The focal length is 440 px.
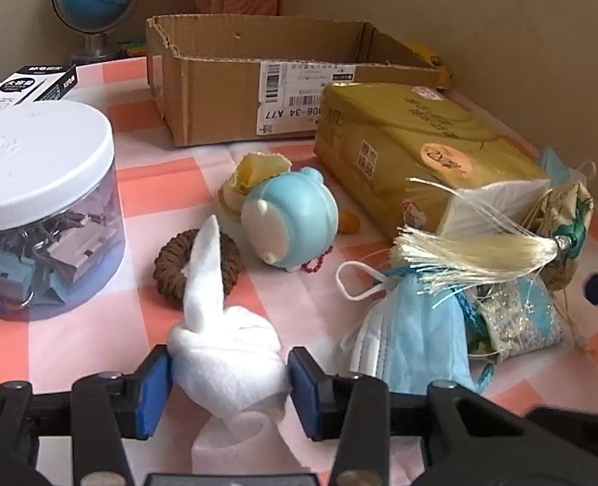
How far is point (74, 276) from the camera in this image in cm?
17.9

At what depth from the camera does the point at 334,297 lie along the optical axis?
0.216 m

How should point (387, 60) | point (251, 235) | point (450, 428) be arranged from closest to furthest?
point (450, 428)
point (251, 235)
point (387, 60)

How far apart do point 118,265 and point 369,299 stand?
13.0 centimetres

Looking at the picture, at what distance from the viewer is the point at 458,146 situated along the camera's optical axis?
0.761ft

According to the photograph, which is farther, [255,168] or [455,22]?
[455,22]

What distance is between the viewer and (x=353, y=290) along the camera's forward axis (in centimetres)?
22.2

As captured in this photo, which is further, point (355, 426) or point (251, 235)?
point (251, 235)

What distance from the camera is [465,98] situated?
0.495 meters

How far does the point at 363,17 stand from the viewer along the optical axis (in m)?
0.643

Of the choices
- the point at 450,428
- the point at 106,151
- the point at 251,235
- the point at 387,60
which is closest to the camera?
the point at 450,428

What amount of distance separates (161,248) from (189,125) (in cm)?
11.5

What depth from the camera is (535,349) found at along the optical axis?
0.197m

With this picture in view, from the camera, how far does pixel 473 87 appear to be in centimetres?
48.8

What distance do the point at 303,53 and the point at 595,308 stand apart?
35.1cm

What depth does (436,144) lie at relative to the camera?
227 mm

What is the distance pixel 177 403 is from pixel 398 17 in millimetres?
609

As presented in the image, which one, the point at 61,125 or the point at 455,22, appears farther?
the point at 455,22

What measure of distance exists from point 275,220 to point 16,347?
13.5cm

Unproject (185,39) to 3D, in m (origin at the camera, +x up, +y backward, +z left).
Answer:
(0.190, -0.364, 0.099)

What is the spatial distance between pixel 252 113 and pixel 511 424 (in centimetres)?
27.0

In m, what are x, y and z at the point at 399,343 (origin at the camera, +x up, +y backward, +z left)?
(-0.038, -0.163, -0.040)

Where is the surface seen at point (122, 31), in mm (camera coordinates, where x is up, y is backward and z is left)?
(625, -1083, 492)
